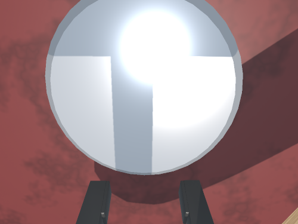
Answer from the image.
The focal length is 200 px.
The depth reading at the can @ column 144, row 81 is 6.9 centimetres.
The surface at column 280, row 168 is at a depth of 20.3 centimetres.
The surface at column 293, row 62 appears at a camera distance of 17.0 centimetres.
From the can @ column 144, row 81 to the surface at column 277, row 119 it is 17.1 centimetres.
